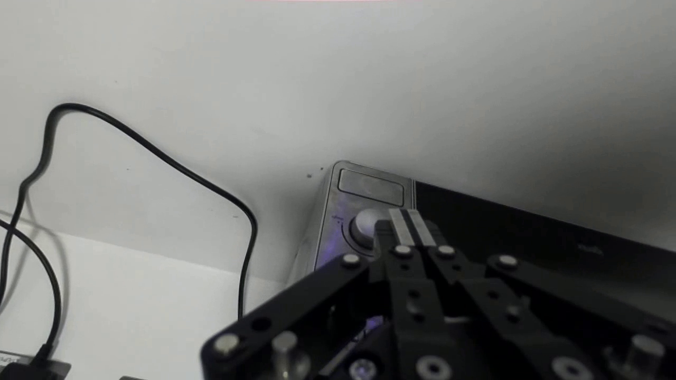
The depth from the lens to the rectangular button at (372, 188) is 31.6 cm.
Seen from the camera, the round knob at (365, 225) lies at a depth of 27.5 cm.
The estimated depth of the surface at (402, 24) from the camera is 24.7 cm.
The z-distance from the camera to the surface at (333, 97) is 29.9 cm.
